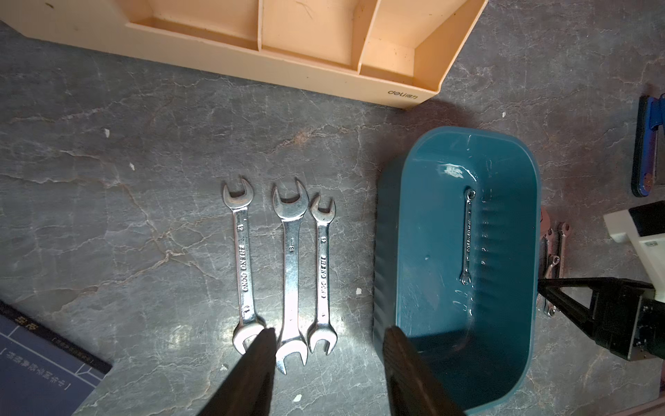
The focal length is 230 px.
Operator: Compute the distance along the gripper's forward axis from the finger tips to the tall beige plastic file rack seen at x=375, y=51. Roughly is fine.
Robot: 22cm
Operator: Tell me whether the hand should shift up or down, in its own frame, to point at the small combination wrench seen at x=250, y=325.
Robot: Down
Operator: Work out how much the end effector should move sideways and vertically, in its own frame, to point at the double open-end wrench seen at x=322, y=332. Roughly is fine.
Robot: Left by 1cm, down by 13cm
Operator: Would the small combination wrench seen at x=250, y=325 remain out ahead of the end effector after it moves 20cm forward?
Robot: No
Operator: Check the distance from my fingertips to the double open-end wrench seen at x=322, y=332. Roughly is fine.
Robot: 16cm
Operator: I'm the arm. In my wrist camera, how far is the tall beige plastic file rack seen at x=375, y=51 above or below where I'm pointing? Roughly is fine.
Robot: Up by 11cm
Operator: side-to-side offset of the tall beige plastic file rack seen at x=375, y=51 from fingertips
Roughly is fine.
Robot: Right by 5cm
